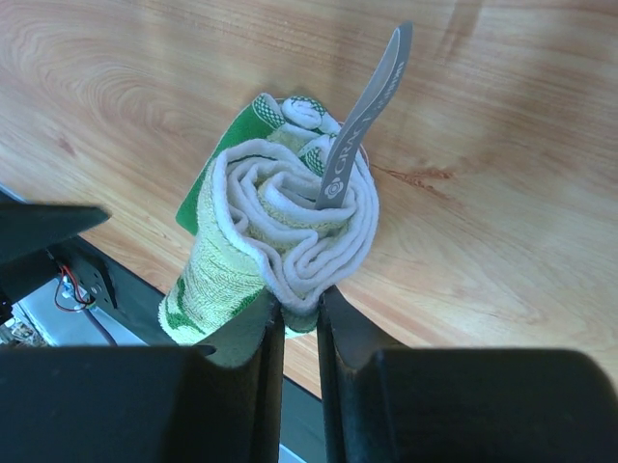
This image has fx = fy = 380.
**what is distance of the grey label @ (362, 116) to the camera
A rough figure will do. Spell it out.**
thirteen centimetres

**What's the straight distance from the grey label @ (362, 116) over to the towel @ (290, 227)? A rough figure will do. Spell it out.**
five centimetres

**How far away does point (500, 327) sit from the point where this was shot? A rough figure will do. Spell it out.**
fifteen centimetres

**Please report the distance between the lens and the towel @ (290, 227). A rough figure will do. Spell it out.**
twelve centimetres

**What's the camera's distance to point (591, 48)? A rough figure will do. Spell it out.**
nine centimetres

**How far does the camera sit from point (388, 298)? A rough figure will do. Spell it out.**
eighteen centimetres

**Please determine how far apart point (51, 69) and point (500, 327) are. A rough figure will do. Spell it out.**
twenty-eight centimetres

